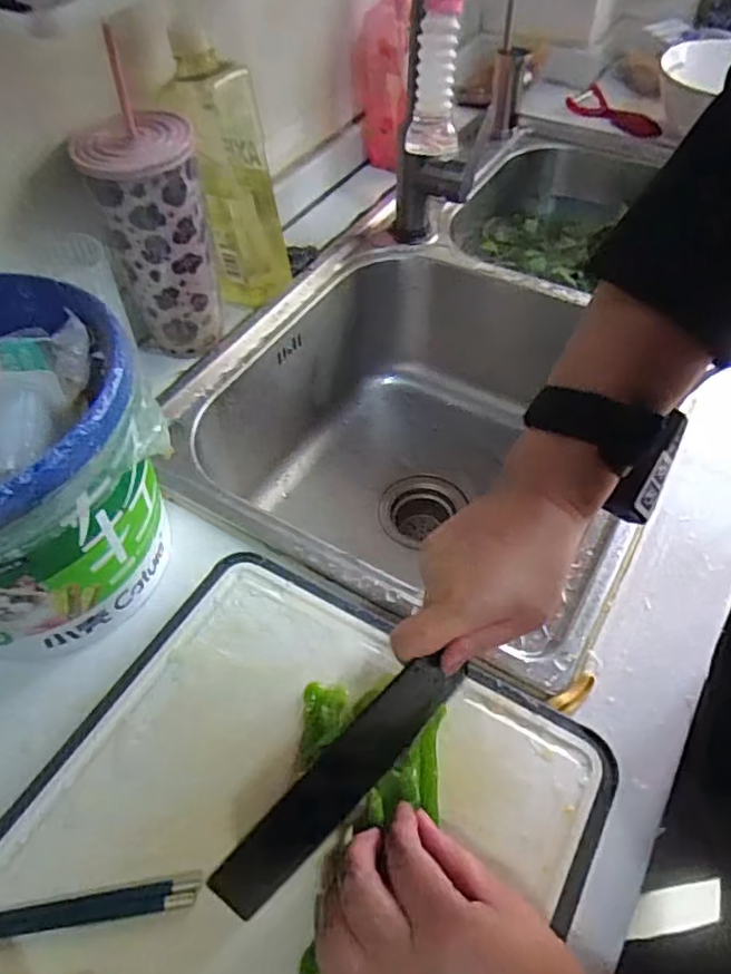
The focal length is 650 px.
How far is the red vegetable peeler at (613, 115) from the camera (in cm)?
96.3
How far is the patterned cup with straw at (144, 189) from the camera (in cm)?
58.3
